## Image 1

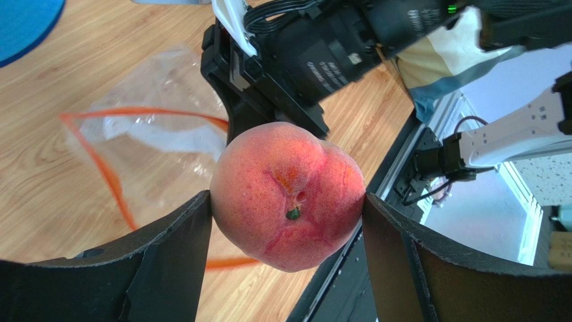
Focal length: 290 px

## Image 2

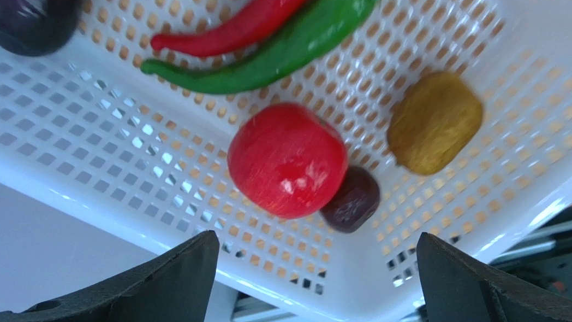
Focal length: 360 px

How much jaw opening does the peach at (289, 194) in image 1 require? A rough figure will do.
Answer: 71 millimeters
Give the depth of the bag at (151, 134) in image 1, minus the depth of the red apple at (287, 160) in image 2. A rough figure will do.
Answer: 160 millimeters
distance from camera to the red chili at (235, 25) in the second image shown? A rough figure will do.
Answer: 213 millimeters
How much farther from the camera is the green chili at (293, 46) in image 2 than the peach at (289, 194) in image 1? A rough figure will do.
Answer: 89 millimeters
